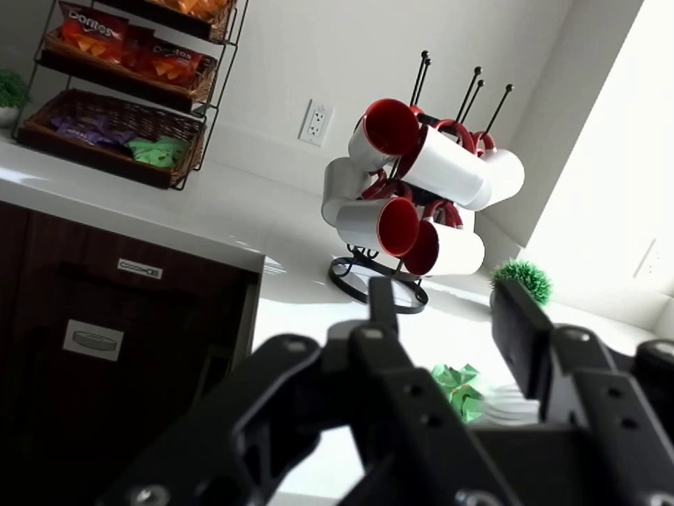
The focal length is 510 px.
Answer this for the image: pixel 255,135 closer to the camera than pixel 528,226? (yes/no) no
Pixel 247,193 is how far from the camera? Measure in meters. 1.28 metres
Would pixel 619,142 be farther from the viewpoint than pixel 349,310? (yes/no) yes
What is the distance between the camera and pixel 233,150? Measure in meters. 1.48 metres
